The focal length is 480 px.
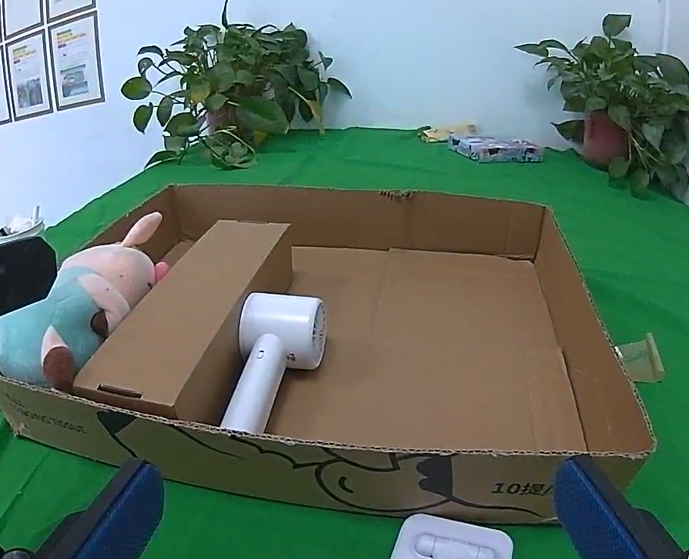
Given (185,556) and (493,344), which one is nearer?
(185,556)

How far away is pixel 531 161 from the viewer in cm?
99.5

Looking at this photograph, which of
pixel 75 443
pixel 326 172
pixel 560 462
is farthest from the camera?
pixel 326 172

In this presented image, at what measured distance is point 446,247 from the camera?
0.538 metres

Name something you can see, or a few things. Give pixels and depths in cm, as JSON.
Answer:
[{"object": "shallow open cardboard tray", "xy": [601, 397], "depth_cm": 28.3}, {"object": "long brown carton", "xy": [195, 311], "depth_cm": 33.0}, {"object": "white hair dryer", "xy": [273, 343], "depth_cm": 33.8}]

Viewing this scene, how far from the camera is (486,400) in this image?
337 millimetres

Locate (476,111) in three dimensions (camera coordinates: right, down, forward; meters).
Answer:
(0.343, -0.452, 1.171)

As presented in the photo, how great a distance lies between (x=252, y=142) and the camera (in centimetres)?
104.9

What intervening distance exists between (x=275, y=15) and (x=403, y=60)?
0.368m

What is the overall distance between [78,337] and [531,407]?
0.332m

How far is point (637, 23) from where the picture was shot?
94.1 centimetres

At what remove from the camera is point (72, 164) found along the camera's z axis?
146.1cm

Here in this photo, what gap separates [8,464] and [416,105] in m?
1.186

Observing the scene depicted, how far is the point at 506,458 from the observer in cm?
21.2

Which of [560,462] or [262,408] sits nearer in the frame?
[560,462]

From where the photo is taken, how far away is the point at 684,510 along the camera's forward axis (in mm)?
237

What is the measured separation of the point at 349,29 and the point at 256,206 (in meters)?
0.820

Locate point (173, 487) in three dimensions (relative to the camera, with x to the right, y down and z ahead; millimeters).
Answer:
(-113, 134, 274)
